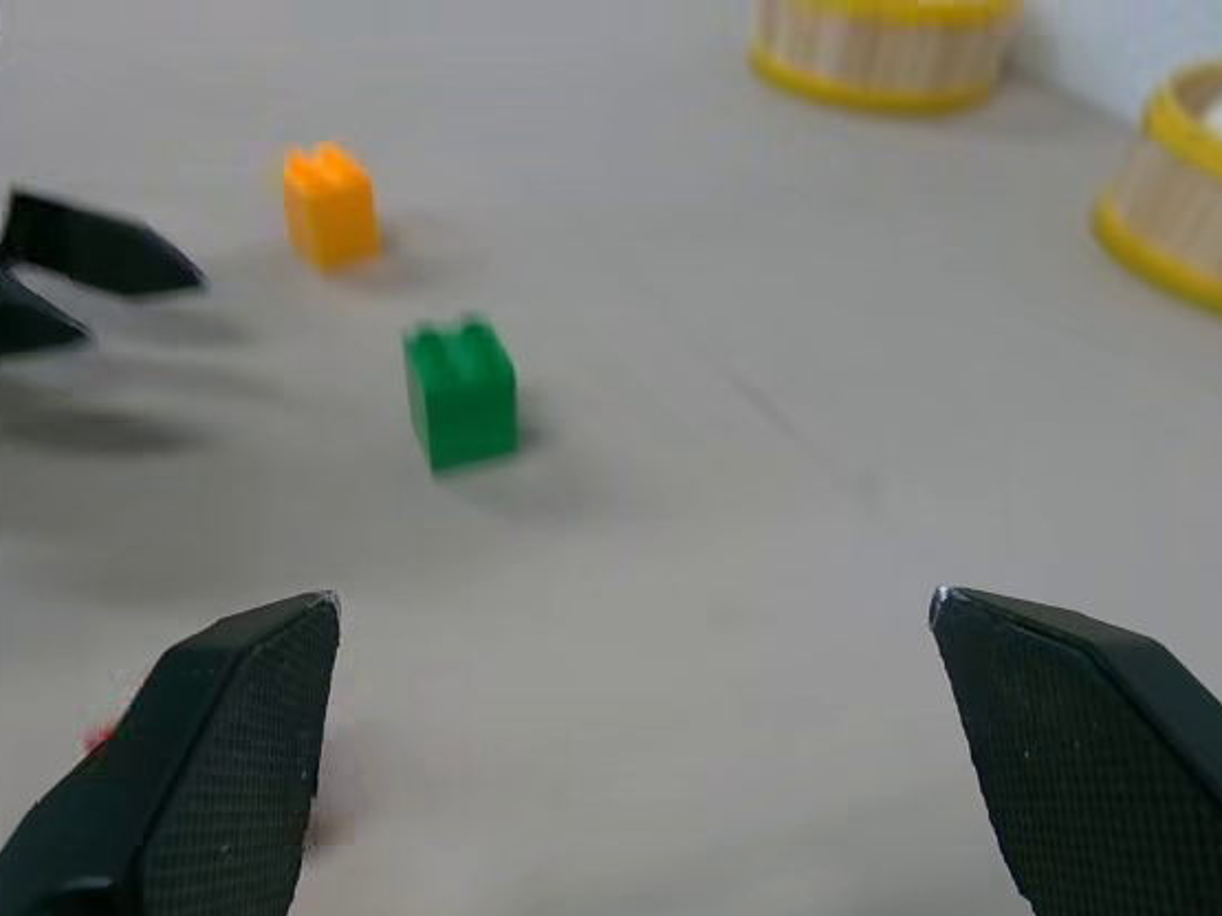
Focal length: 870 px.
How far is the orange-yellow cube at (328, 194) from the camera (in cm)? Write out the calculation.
Physical size ≈ 5.0 cm
Edges: (322, 146), (338, 268)
Size in pixels = √((338 − 322)² + (268 − 146)²) = 123 px
Depth = focal length × physical size / size in pixels = 870 × 5.0 / 123 = 35.4 cm
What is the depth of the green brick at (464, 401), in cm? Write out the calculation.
Physical size ≈ 4.3 cm
Edges: (451, 328), (475, 460)
Size in pixels = √((475 − 451)² + (460 − 328)²) = 134 px
Depth = focal length × physical size / size in pixels = 870 × 4.3 / 134 = 27.9 cm
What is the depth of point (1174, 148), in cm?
39.2
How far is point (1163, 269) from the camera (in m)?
0.406
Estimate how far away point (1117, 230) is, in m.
0.427
